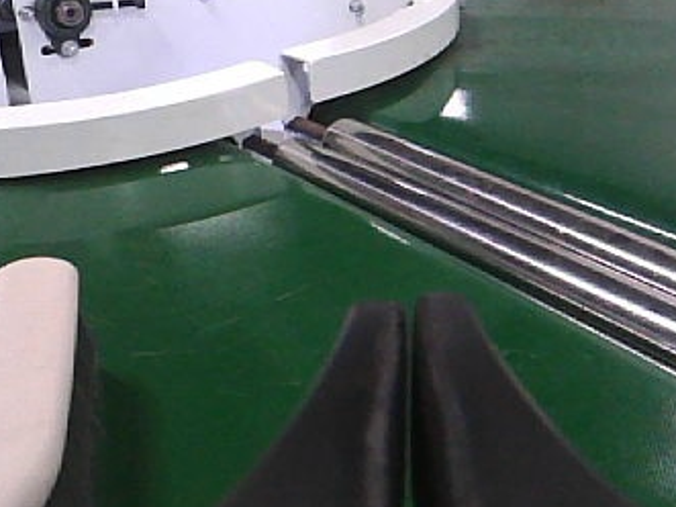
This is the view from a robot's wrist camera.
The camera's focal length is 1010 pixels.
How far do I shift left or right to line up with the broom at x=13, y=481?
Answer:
left: 10.8 centimeters
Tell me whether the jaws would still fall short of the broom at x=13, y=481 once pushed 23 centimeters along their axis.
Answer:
no
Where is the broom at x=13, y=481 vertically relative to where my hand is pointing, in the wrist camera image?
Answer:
down: 12.7 centimeters
